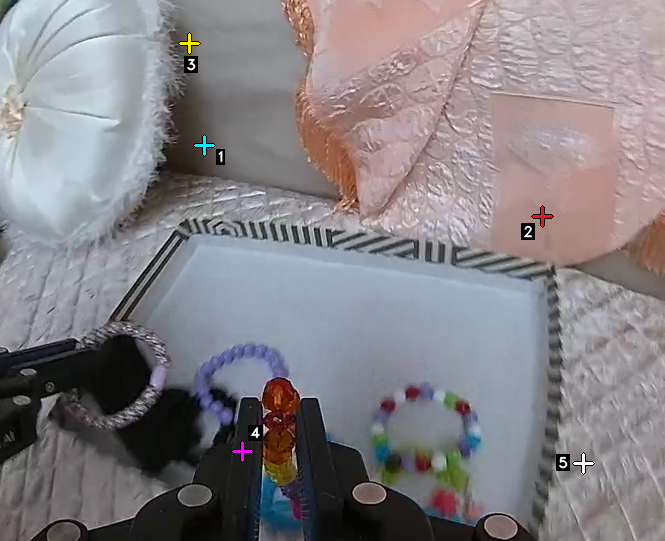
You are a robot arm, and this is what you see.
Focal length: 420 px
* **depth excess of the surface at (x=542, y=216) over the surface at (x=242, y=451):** 21.1 cm
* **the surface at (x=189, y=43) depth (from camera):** 41.2 cm
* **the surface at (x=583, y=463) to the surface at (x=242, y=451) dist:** 24.0 cm
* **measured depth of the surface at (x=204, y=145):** 51.3 cm
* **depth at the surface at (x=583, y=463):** 21.8 cm
